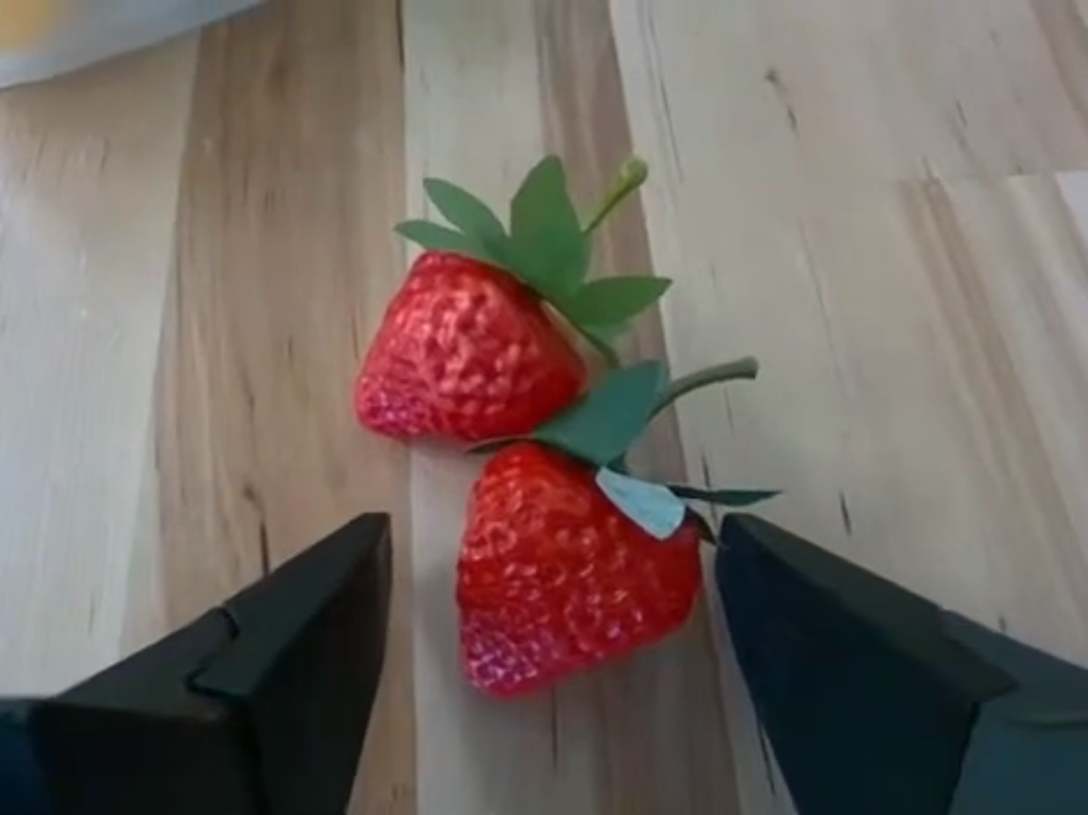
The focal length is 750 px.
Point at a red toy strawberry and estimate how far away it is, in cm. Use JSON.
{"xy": [580, 543], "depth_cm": 8.9}
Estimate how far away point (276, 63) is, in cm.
15.6
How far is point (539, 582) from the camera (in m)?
0.09
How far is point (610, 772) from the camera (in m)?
0.10
